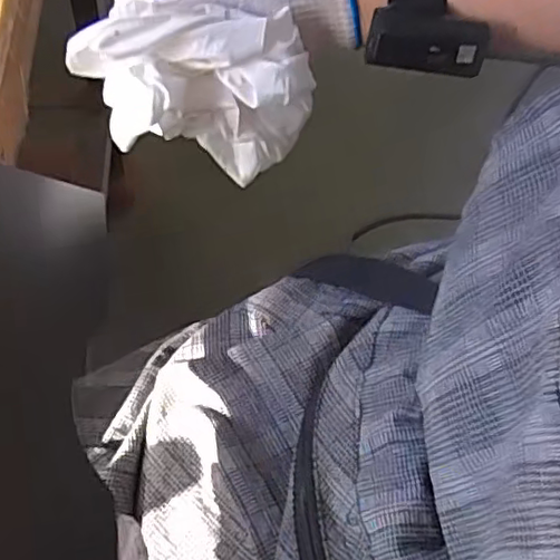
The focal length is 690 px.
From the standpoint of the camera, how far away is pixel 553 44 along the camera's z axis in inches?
17.07

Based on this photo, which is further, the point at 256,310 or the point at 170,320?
the point at 170,320

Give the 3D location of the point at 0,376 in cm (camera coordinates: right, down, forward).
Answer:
(-25.0, 8.6, 60.2)

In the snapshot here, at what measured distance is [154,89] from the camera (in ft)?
1.296

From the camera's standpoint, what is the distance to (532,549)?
20.3 centimetres

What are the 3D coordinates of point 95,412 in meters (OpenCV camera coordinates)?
(-0.115, 0.082, 0.426)

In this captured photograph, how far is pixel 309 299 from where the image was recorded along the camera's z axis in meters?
0.445

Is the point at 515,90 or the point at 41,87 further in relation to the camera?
the point at 41,87

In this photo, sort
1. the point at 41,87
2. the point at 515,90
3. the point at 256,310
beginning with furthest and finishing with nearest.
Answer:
the point at 41,87 > the point at 515,90 > the point at 256,310

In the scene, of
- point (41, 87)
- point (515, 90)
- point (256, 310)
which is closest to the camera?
point (256, 310)

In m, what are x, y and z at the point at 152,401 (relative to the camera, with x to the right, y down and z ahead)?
(-0.076, 0.071, 0.406)

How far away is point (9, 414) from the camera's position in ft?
1.997

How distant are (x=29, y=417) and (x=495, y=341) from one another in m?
0.483

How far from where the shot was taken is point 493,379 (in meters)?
0.257

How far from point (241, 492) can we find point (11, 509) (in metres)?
0.331

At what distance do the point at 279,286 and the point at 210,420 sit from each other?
10.0 cm

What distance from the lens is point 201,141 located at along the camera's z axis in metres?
0.441

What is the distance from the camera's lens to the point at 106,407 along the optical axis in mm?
424

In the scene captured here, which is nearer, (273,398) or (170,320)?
(273,398)

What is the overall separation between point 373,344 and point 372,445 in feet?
0.212

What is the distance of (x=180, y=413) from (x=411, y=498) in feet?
0.467

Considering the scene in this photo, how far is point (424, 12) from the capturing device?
0.416 meters

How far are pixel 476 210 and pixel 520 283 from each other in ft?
0.187
